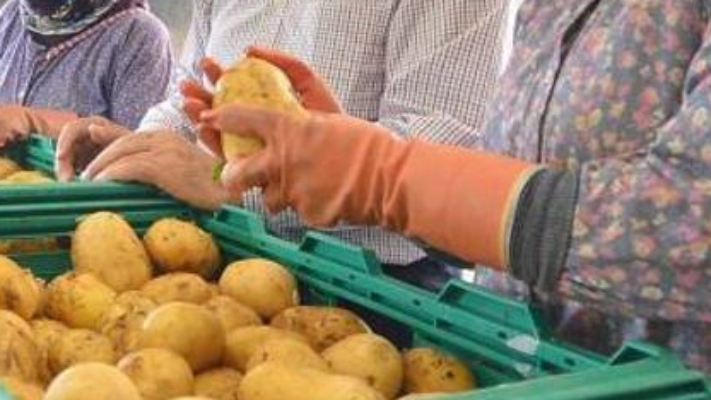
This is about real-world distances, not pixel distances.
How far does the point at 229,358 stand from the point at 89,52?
1648 millimetres

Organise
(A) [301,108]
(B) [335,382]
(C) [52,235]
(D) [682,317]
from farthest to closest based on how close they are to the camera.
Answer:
(C) [52,235], (A) [301,108], (B) [335,382], (D) [682,317]

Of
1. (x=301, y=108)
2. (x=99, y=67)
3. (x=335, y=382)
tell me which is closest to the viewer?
(x=335, y=382)

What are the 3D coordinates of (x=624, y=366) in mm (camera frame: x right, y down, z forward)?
(172, 107, 718)

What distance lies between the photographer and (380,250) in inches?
62.9

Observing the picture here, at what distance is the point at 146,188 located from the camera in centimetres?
149

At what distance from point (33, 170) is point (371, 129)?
4.38 ft

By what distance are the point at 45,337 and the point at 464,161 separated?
476 mm

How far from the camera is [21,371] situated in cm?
101

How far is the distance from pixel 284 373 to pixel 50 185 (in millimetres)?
608

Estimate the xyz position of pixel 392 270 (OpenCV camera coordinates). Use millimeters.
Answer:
(53, 101, 1625)

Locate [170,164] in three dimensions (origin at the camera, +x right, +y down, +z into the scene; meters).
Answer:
(-0.24, -0.05, 1.49)

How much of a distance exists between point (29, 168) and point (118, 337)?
1.15 meters

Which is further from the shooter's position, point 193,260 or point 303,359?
point 193,260

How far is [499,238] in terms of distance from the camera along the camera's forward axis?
819 millimetres

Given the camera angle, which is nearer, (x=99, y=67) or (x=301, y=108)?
(x=301, y=108)

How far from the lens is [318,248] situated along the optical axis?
1.21m

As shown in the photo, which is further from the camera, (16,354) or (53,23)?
(53,23)

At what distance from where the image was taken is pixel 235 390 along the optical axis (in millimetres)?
1021

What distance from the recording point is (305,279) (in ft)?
4.03

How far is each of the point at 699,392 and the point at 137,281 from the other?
2.45 feet

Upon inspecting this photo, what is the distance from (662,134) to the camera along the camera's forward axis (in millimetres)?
769

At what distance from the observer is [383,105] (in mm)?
1619
